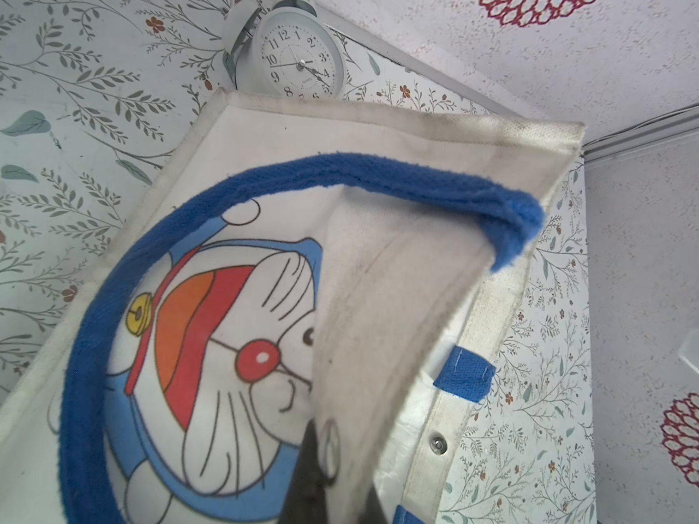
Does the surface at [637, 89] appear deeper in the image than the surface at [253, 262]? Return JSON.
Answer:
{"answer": true}
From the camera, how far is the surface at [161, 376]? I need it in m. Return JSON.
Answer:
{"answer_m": 0.13}
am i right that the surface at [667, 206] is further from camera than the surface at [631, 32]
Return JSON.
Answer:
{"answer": true}
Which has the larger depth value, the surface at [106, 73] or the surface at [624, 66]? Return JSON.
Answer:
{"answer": "surface at [624, 66]"}
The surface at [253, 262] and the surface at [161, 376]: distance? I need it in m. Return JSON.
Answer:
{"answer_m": 0.06}
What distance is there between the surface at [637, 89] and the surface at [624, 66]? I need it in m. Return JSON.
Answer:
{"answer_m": 0.08}
